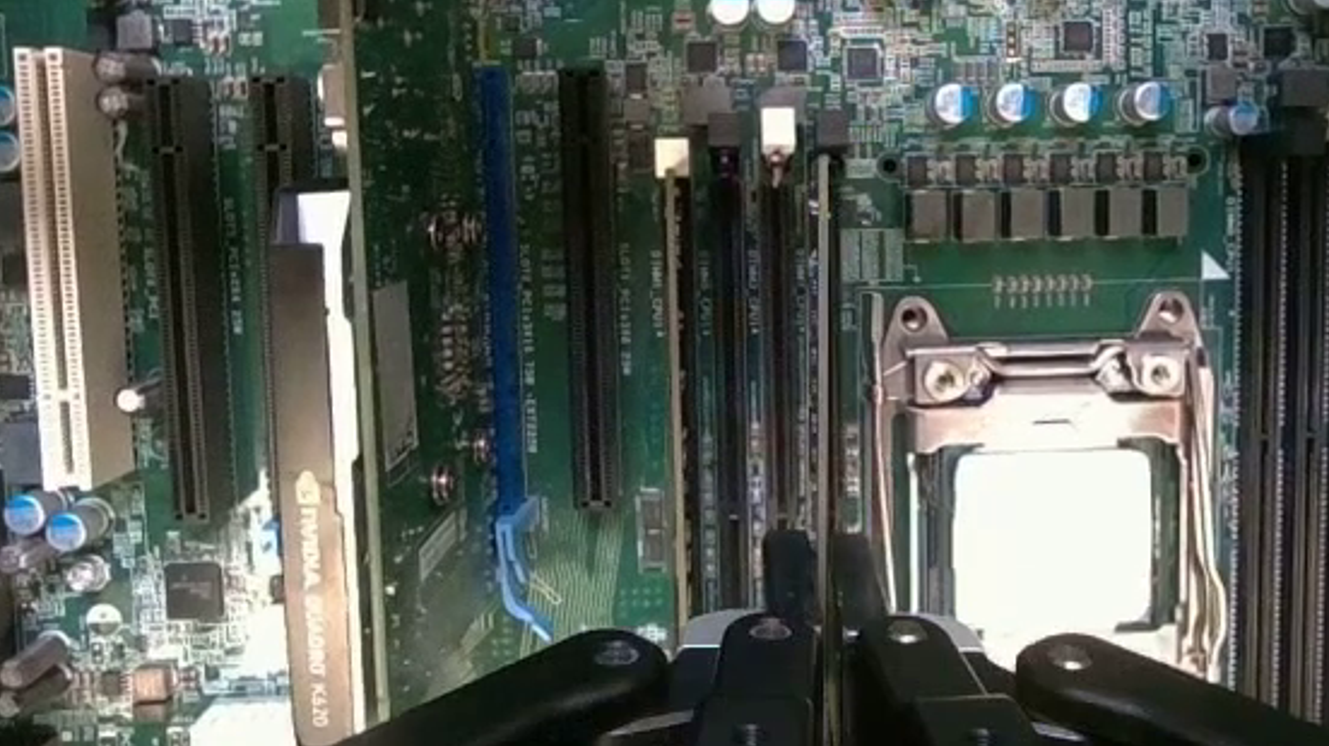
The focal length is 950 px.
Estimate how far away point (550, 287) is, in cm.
19.9
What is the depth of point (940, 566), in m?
0.200
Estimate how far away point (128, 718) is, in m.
0.201
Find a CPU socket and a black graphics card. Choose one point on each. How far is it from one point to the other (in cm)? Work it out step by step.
CPU socket: pixel (1055, 501), depth ~ 19.9 cm
Black graphics card: pixel (321, 477), depth ~ 13.1 cm
Difference in the image plane ~ 12.6 cm
Depth difference = 19.9 - 13.1 = 6.8 cm
Straight-line distance = sqrt(difference in the image plane**2 + depth difference**2) = sqrt(12.6**2 + 6.8**2) = 14.3 cm
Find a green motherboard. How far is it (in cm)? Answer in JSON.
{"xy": [1060, 44], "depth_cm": 20.0}
